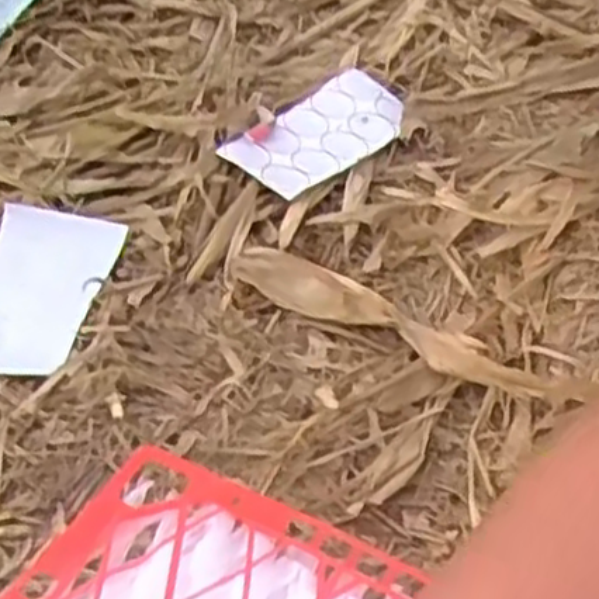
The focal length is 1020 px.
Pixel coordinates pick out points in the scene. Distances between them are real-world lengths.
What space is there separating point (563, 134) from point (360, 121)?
0.652ft

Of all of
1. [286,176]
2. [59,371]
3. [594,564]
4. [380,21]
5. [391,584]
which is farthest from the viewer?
[380,21]

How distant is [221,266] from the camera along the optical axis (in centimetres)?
92.1

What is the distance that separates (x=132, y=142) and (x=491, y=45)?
39.4 centimetres

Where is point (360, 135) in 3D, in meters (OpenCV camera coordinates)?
(0.060, -0.161, 0.997)

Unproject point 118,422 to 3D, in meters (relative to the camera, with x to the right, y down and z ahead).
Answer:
(-0.138, 0.094, 0.788)

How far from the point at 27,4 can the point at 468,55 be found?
494 millimetres

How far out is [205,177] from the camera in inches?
38.36

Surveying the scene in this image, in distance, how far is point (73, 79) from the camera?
1.081 m

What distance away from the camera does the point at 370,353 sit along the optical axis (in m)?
0.859

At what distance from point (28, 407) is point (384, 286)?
0.320 meters

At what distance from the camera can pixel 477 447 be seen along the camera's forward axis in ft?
2.605

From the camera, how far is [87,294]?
0.882 meters

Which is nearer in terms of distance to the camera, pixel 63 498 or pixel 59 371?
pixel 63 498

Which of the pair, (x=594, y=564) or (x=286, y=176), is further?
(x=286, y=176)

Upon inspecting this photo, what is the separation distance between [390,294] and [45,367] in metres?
0.302

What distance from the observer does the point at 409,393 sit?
80.4 centimetres

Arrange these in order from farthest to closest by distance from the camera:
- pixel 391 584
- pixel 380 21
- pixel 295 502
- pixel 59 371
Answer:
pixel 380 21 > pixel 59 371 > pixel 295 502 > pixel 391 584

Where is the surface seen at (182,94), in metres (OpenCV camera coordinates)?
(-0.121, -0.211, 1.050)

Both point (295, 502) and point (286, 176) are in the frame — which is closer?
point (295, 502)

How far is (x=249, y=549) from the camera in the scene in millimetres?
543

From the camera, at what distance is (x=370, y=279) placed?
0.907m

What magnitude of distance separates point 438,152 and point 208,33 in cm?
31.4
